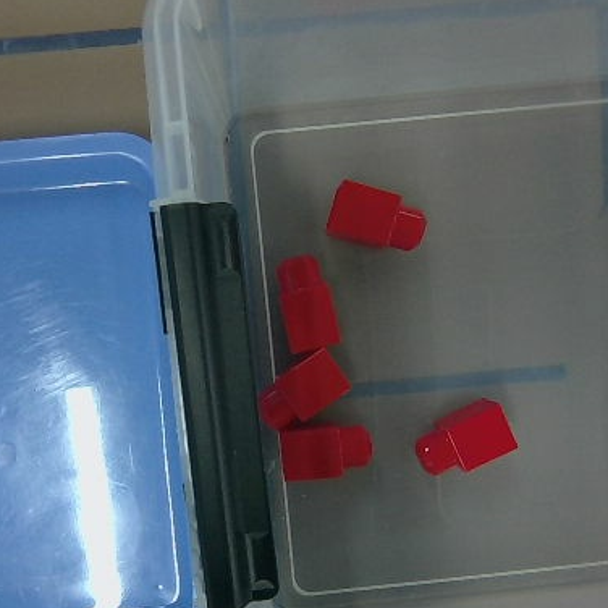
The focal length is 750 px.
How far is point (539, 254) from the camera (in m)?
0.492
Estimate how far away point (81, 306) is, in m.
0.492
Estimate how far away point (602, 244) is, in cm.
49.1
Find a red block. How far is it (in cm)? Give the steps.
Position in the image: (469, 435)
Edges: (421, 462), (507, 419)
Span in pixels = √((507 - 421)² + (462 - 419)²) = 96 px
True span ≈ 5.9 cm
Depth = focal length × true span / span in pixels = 750 × 5.9 / 96 = 46.1 cm
